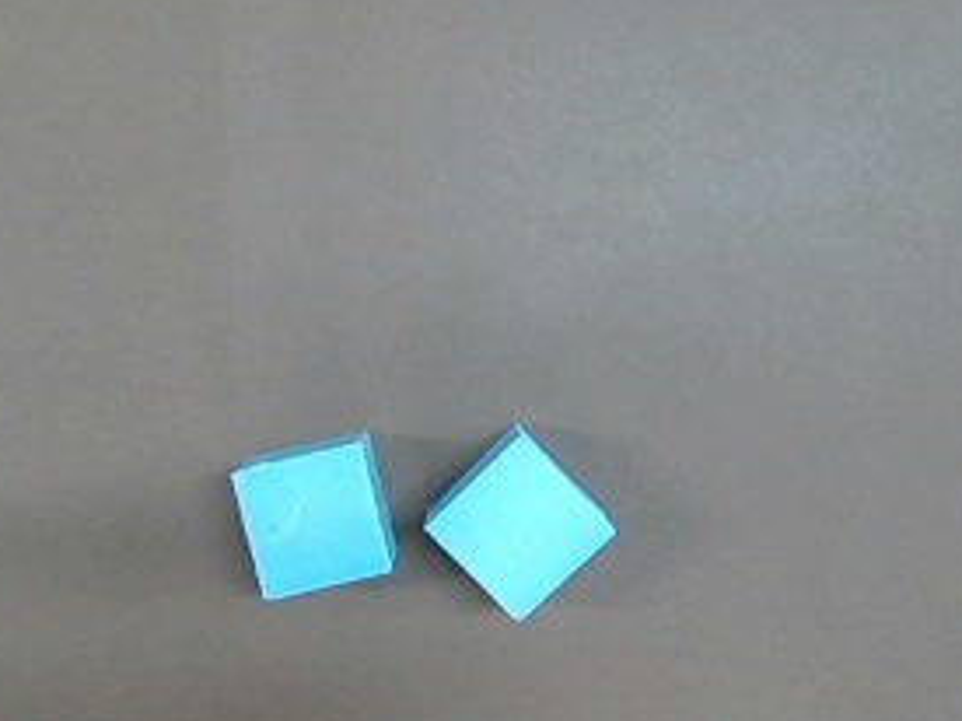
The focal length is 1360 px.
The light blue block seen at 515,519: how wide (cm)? 6.4 cm
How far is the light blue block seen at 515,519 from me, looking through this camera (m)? 0.600 m
